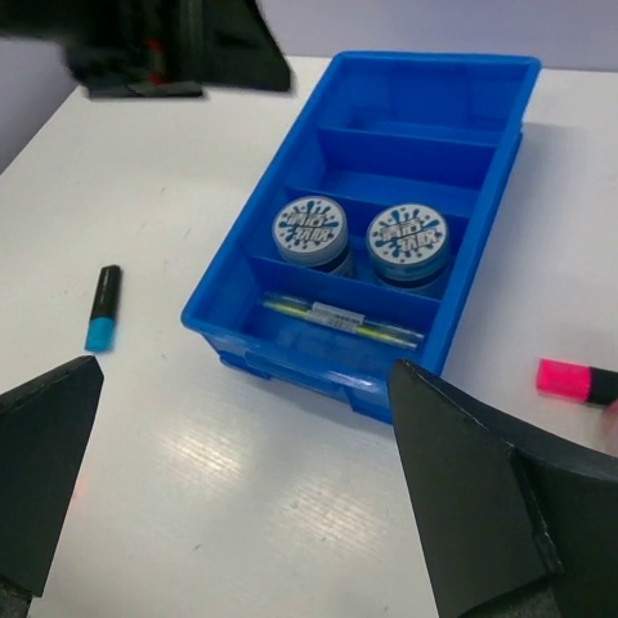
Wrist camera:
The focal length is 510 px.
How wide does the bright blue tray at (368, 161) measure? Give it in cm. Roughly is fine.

20

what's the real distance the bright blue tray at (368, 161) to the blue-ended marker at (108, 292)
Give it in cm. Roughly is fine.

31

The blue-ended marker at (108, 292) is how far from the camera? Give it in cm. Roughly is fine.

54

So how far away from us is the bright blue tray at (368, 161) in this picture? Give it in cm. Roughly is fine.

52

